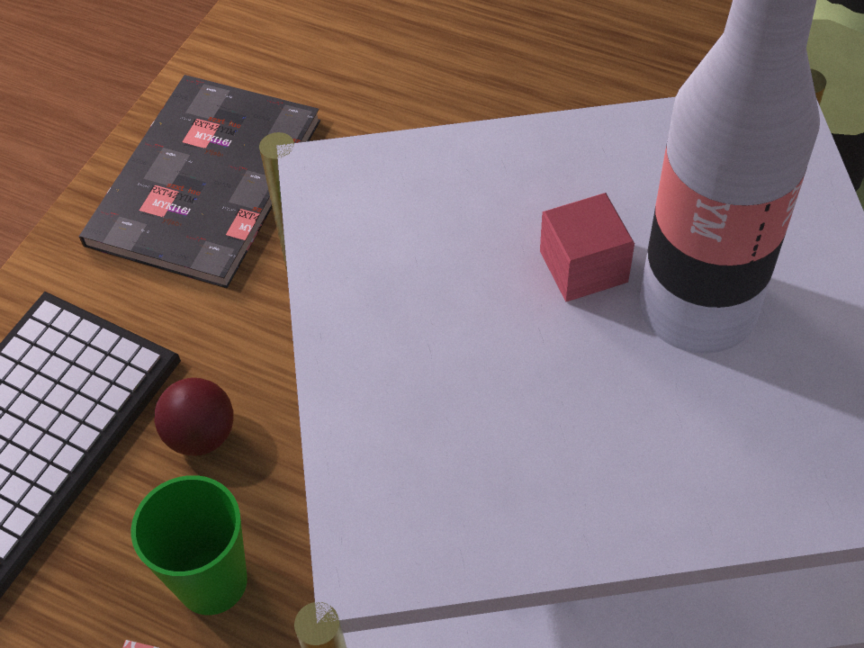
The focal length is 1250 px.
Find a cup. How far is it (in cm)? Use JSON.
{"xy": [193, 540], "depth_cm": 86.3}
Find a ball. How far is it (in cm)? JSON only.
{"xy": [193, 417], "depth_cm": 88.4}
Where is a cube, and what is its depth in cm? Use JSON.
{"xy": [586, 247], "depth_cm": 61.4}
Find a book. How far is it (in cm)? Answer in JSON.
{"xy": [197, 182], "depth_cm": 105.4}
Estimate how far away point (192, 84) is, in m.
1.118
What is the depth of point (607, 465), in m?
0.586
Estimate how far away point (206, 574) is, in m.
0.782
